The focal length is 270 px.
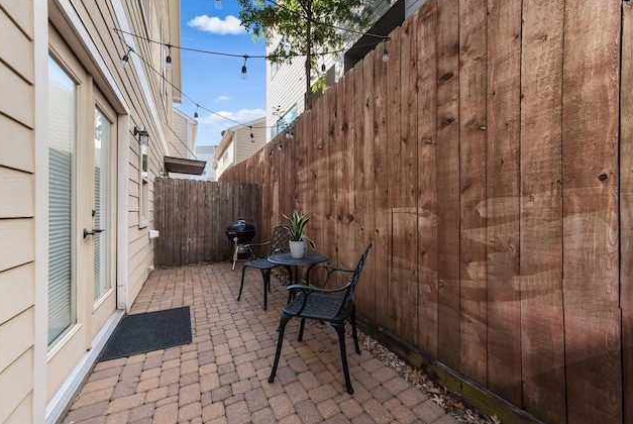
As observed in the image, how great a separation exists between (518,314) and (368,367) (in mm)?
1148

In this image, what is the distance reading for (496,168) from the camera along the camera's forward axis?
152 centimetres

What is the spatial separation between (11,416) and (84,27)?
225 centimetres

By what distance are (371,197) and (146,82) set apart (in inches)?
165

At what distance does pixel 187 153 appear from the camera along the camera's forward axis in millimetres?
13976

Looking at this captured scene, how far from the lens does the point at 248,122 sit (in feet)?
38.7

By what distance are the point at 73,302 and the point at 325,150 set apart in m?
2.77

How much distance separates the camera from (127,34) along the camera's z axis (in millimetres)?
3001

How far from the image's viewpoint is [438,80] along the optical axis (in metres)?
1.86

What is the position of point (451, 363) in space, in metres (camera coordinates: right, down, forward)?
(0.90, 1.02, 1.78)

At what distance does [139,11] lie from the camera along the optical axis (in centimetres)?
370

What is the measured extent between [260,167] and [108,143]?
3.54 m

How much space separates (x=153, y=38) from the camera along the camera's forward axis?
209 inches

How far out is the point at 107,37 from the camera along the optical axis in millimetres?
2355

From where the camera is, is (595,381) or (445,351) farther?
(445,351)

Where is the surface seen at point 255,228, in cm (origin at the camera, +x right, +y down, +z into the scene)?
(-144, 39, 630)

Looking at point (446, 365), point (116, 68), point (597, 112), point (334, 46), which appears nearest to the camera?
point (597, 112)

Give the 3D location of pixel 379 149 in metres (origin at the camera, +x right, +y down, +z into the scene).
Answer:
(0.57, -0.57, 2.44)

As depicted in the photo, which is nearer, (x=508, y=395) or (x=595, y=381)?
(x=595, y=381)

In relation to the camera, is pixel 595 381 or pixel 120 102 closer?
pixel 595 381

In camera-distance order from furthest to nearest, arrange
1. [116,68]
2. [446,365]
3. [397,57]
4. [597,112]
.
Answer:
[116,68] → [397,57] → [446,365] → [597,112]

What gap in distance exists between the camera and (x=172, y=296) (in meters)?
3.69

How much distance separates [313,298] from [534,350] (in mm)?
1512
